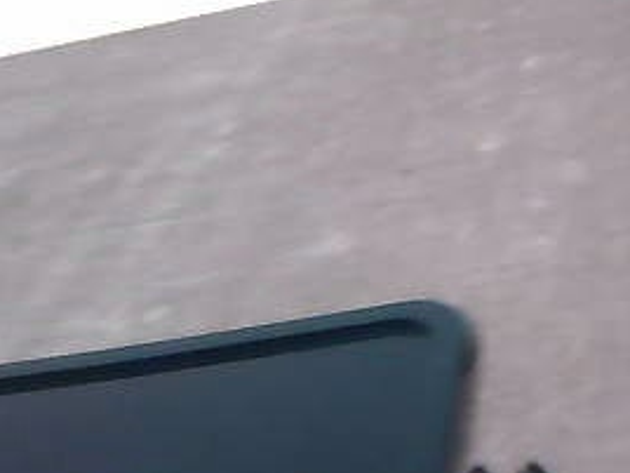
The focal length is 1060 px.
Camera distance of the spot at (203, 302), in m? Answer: Approximately 0.429 m
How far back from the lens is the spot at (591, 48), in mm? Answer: Approximately 519 mm
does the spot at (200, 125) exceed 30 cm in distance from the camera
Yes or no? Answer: Yes
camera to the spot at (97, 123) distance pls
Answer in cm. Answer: Approximately 64.1 cm
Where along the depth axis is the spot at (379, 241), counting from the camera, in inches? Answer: Approximately 16.8 in
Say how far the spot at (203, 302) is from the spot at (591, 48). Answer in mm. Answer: Approximately 235 mm
